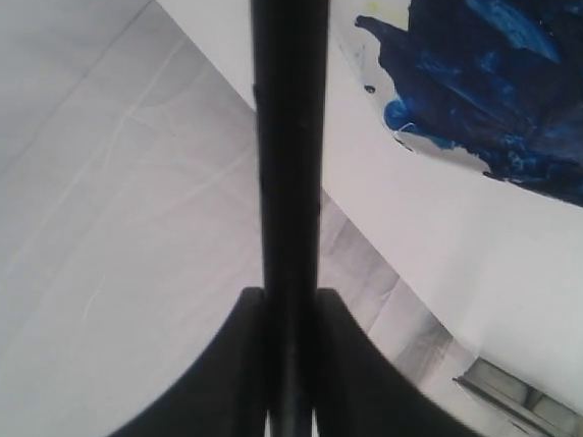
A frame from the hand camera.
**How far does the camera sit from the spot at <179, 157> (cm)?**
Somewhere near 56.6 centimetres.

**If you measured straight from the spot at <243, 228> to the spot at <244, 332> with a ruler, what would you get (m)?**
I get 0.566 metres.

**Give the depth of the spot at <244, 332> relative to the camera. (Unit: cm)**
9.4 centimetres, roughly.

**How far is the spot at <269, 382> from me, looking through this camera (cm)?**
It's 11.0 centimetres away.

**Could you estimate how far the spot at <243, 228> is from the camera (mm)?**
658 millimetres, roughly.

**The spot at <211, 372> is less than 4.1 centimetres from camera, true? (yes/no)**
no

